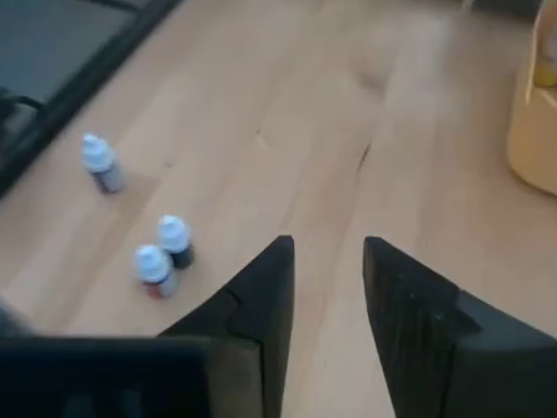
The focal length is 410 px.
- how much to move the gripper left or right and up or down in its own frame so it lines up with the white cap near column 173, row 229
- 7.5 centimetres left and 4.1 centimetres down
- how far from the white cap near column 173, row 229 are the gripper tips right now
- approx. 13.4 centimetres
